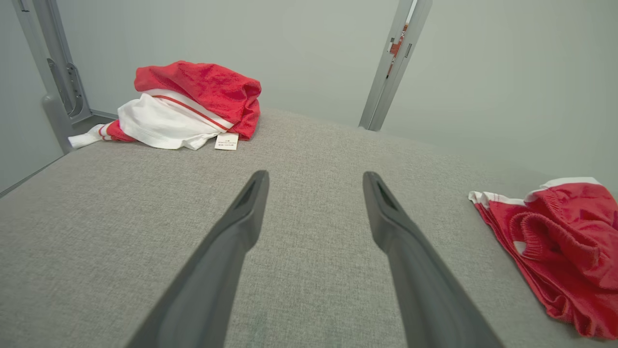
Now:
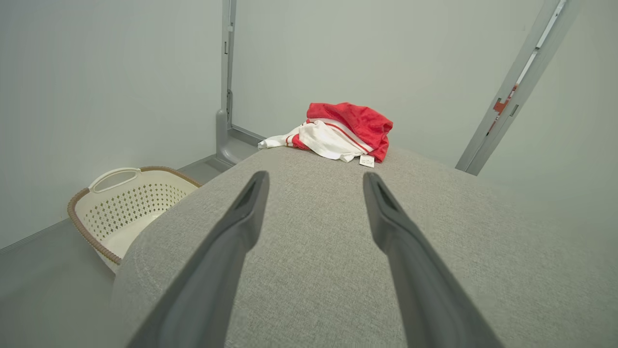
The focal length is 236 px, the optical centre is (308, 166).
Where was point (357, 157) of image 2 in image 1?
[212, 139]
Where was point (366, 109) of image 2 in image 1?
[212, 67]
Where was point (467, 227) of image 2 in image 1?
[352, 213]
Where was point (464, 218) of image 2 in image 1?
[350, 199]
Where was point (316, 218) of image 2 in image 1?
[107, 273]
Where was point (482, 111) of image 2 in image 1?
[377, 56]
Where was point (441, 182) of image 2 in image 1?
[327, 152]
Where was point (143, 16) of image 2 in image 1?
out of view
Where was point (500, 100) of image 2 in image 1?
[393, 41]
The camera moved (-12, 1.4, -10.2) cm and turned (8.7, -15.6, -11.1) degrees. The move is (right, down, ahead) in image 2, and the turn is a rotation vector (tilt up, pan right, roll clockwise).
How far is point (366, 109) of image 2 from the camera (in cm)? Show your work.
In image 1: (212, 67)
Lens distortion: small
Corrected for the turn = (212, 67) rotated by (-8.7, 15.6, 11.1) degrees = (299, 102)
Parallax in x = 299 - 366 = -67 px
Pixels from centre = 299 - 308 = -9 px
Depth = (focal length * move right - pixels from centre * move ahead) / parallax = (236 * (-12) - (-9) * (-10.2)) / (-67) = (-2832 - 91.8) / (-67) = -2923.8 / (-67) = 43.6 cm
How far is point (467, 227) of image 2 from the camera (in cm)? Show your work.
In image 1: (352, 213)
Lens distortion: small
Corrected for the turn = (352, 213) rotated by (-8.7, 15.6, 11.1) degrees = (412, 274)
Parallax in x = 412 - 467 = -55 px
Pixels from centre = 412 - 308 = 104 px
Depth = (focal length * move right - pixels from centre * move ahead) / parallax = (236 * (-12) - 104 * (-10.2)) / (-55) = (-2832 - (-1060.8)) / (-55) = -1771.2 / (-55) = 32.2 cm
